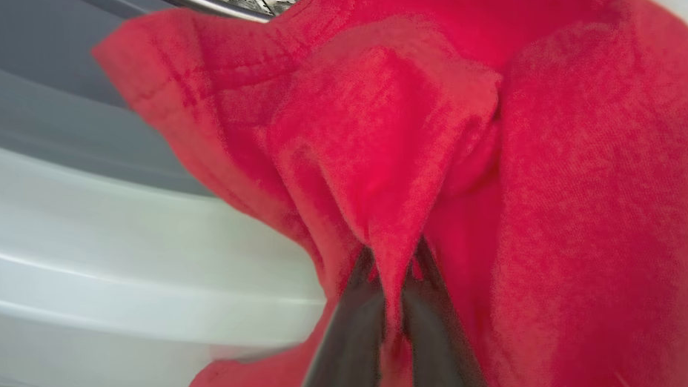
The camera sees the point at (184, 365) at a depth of 0.213 m.
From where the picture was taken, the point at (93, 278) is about 0.165 m away.
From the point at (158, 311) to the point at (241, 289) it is 0.037 m.
